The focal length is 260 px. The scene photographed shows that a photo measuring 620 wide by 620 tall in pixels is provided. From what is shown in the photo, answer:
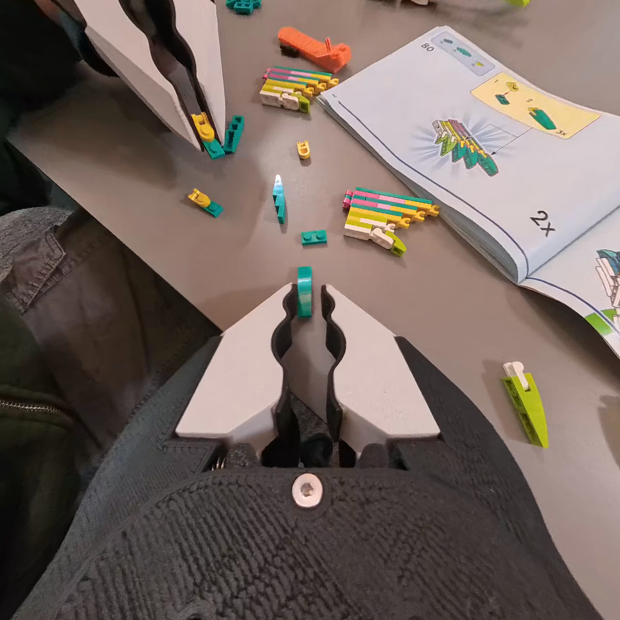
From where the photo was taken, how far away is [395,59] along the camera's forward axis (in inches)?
8.17

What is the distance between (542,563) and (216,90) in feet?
0.684

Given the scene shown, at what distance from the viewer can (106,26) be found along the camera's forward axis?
0.122m

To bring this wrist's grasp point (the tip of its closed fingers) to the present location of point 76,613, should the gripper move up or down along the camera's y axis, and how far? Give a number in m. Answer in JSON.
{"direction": "down", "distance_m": 0.057}

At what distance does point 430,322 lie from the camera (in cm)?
14.7

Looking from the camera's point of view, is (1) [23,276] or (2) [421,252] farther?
(1) [23,276]

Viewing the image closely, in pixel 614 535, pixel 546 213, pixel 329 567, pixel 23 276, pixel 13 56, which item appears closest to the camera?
pixel 329 567

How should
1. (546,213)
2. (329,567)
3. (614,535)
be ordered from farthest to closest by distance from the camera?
1. (546,213)
2. (614,535)
3. (329,567)

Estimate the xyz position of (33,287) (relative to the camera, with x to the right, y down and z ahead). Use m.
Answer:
(-0.263, -0.022, 0.248)

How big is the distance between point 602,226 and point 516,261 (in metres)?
0.063

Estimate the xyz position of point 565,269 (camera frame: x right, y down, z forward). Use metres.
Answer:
(0.140, -0.022, 0.142)

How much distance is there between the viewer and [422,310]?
150 mm

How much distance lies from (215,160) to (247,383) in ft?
0.599

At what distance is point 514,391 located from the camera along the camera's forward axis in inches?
5.14

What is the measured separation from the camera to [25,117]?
0.717 feet

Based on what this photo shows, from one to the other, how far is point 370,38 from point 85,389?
16.71 inches

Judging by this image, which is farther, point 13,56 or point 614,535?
point 13,56

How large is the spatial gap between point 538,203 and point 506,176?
2.6 cm

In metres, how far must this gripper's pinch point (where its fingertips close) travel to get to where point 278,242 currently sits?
0.040

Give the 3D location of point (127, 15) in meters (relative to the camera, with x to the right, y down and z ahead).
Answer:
(-0.088, -0.142, 0.125)

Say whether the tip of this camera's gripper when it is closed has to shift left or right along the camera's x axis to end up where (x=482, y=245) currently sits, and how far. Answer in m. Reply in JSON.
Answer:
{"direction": "right", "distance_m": 0.102}

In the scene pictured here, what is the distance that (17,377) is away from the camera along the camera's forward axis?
201mm

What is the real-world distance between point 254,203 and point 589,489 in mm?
236

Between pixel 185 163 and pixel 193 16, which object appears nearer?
pixel 193 16

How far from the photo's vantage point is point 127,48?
125 mm

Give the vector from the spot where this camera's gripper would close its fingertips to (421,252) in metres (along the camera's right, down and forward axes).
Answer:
(0.069, -0.022, 0.007)

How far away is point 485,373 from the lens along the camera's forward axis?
0.137 meters
